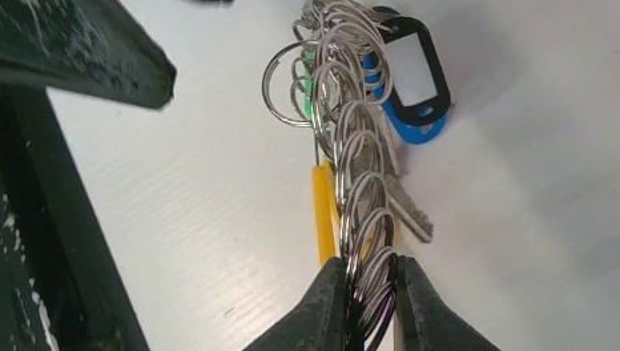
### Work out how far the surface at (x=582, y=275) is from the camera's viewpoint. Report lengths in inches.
7.8 in

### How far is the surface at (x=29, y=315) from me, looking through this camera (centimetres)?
28.1 cm

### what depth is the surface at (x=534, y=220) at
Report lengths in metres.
0.210 m

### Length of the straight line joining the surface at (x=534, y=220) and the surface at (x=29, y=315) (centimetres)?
23.3 cm

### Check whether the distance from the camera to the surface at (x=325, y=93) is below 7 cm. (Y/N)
N

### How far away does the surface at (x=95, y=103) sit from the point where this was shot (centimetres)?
30.7 cm

